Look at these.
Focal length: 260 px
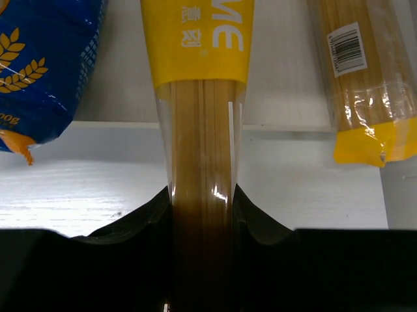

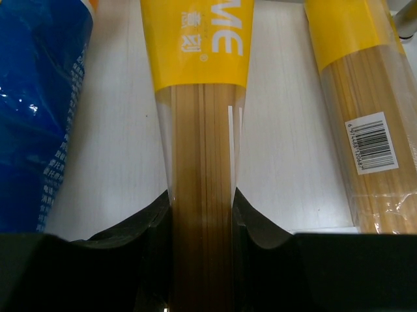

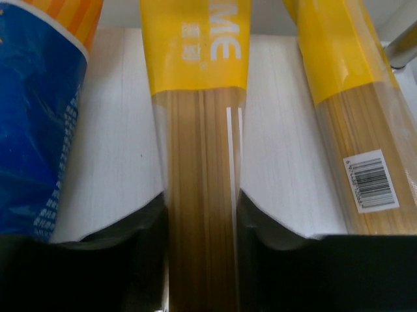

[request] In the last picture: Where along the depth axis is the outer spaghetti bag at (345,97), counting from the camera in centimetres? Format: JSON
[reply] {"answer_cm": 17.7}
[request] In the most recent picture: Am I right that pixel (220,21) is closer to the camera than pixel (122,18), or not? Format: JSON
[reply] {"answer": true}
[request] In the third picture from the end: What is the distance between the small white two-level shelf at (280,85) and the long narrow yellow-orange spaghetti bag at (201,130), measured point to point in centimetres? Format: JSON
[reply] {"answer_cm": 13.5}
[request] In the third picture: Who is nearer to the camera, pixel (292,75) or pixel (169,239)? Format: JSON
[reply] {"answer": "pixel (169,239)"}
